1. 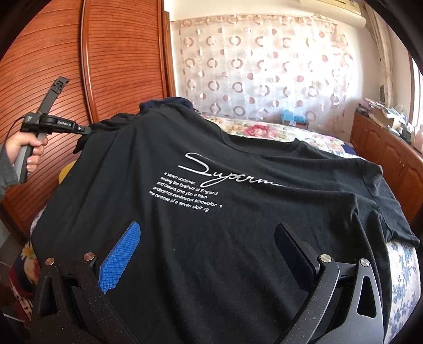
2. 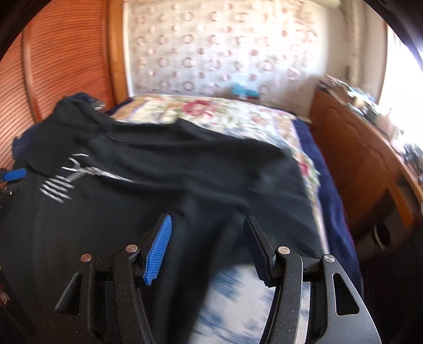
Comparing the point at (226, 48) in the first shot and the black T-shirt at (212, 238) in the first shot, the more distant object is the point at (226, 48) in the first shot.
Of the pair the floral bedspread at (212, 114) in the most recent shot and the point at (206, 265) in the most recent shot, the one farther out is the floral bedspread at (212, 114) in the most recent shot.
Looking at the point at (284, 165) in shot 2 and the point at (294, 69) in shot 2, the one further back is the point at (294, 69) in shot 2.
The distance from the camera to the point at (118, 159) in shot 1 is 23 cm.
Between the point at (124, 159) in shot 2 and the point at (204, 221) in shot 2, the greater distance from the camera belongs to the point at (124, 159) in shot 2.
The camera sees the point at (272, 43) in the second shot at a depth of 122 cm.
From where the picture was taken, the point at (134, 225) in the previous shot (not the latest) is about 10 cm away.
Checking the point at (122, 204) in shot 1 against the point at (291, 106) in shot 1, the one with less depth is the point at (122, 204) in shot 1.
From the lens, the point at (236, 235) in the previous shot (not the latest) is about 16 cm away.
